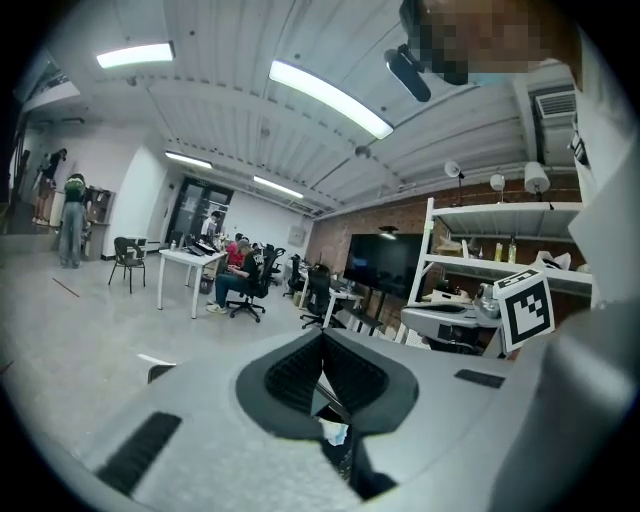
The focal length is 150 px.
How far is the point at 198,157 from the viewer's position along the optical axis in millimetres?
2577

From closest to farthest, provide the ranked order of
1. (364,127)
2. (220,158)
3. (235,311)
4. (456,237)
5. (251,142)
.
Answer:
(364,127)
(456,237)
(235,311)
(251,142)
(220,158)

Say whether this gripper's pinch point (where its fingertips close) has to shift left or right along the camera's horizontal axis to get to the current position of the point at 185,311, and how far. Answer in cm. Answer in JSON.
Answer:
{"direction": "left", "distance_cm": 183.6}

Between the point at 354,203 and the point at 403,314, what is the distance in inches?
155.99

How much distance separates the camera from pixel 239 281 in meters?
2.020

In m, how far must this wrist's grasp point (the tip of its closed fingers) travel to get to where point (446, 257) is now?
1.322

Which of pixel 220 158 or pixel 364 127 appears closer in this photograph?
pixel 364 127

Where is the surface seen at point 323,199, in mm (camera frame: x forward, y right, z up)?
(3976, 92, 1508)

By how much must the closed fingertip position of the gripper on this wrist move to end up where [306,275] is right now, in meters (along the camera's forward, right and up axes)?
(3.321, -0.321, -0.430)

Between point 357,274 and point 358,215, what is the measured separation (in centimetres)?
177.4

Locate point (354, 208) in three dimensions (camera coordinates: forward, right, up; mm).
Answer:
(3428, 812, 1090)

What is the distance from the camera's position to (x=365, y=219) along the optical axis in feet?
10.161

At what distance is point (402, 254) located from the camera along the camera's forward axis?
62.28 inches

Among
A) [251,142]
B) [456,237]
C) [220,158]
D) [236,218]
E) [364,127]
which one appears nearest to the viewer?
[364,127]

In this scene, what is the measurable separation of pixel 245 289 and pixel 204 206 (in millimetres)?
3782

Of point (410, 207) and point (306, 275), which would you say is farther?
point (306, 275)

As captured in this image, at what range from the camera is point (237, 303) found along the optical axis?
7.314 ft

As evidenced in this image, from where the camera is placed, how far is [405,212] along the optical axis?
7.285 ft

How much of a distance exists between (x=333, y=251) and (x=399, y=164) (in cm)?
246.7

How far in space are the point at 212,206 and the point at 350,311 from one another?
491.8cm

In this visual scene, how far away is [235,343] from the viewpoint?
143.9 cm

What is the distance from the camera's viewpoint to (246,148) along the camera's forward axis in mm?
2516

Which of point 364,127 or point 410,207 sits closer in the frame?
point 364,127

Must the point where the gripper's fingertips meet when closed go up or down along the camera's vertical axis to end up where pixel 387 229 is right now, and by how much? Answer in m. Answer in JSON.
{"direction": "up", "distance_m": 0.387}

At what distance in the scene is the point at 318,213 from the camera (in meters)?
5.042

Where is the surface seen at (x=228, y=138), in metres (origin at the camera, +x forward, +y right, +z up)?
(2.202, -1.757, 2.232)

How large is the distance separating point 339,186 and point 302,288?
2651mm
